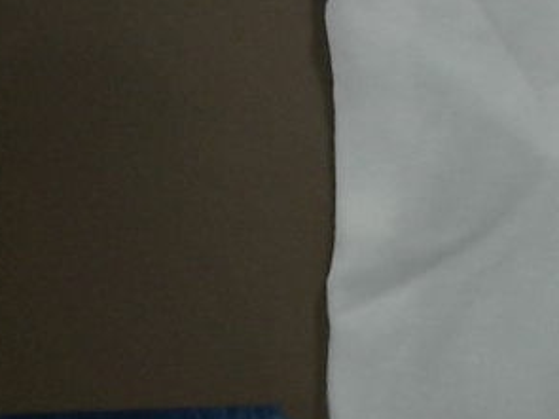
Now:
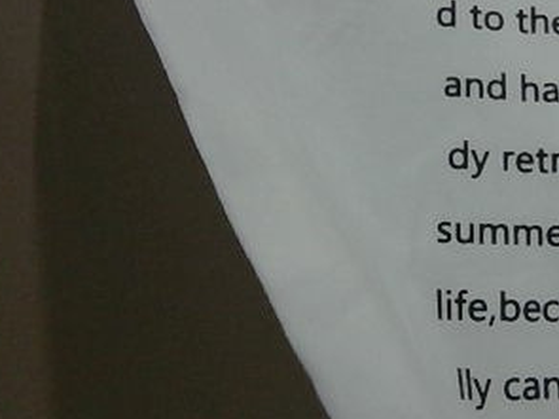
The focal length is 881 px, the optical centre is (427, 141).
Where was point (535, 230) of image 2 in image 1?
out of view
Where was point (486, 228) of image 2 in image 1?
out of view
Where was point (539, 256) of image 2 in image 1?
out of view
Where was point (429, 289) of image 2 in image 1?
out of view
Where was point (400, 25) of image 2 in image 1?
out of view
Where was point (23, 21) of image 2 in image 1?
out of view
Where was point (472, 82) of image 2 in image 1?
out of view
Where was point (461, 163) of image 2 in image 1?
out of view
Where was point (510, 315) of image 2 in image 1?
out of view
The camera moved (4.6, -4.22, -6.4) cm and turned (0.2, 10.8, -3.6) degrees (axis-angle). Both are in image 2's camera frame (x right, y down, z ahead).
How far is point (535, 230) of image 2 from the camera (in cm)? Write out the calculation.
In image 1: out of view, so can't triangulate
Depth by eye ~ 26.9 cm
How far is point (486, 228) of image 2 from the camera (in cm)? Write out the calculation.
In image 1: out of view, so can't triangulate
Depth by eye ~ 26.5 cm
